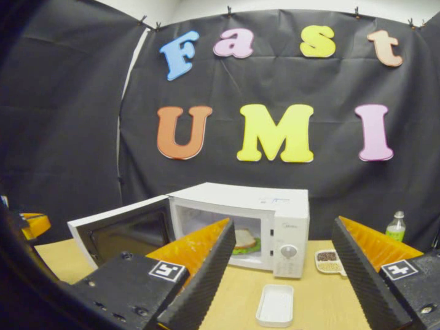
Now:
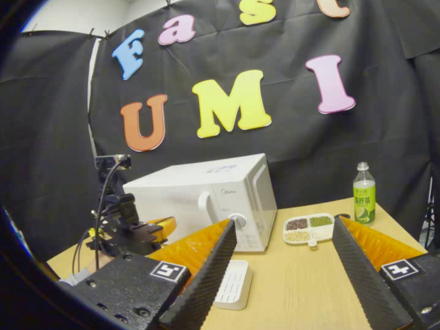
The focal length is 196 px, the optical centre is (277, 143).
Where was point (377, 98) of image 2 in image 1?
[411, 152]
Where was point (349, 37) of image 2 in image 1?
[398, 88]
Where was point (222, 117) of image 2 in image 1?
[266, 145]
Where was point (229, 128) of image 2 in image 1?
[271, 157]
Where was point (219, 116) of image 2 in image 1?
[262, 143]
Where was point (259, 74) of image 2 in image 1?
[309, 110]
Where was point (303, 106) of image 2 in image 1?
[346, 149]
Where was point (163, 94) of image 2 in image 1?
[209, 106]
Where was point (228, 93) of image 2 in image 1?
[276, 122]
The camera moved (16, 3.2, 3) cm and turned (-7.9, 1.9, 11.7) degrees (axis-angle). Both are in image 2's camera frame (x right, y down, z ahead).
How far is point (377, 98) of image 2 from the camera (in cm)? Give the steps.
In image 1: (411, 152)
Lens distortion: too large to triangulate
Depth by eye: about 76.2 cm
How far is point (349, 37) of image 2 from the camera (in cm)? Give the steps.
In image 1: (398, 88)
Lens distortion: too large to triangulate
Depth by eye: about 75.1 cm
